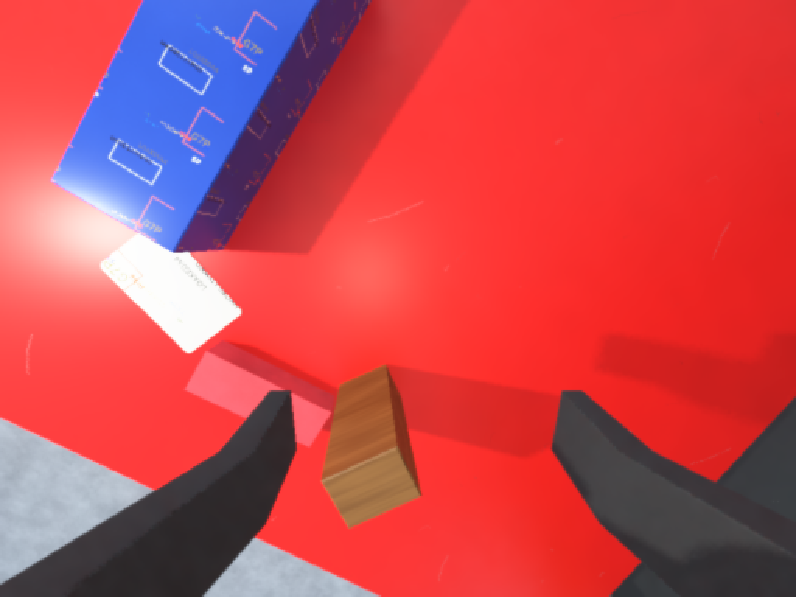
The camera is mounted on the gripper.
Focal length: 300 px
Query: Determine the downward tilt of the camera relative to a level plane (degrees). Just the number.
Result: 78
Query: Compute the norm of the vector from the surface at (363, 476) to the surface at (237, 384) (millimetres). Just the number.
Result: 121
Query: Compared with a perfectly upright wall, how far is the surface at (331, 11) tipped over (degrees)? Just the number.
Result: 0
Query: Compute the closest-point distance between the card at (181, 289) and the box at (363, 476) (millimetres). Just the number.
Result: 95
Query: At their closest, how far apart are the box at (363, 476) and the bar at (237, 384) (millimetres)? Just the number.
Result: 8
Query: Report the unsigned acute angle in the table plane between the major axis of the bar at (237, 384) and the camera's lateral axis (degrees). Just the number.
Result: 32
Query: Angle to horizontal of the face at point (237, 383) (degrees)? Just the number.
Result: 0
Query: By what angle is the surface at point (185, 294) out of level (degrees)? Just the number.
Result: 0
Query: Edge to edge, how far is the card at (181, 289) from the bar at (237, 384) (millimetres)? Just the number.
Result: 7
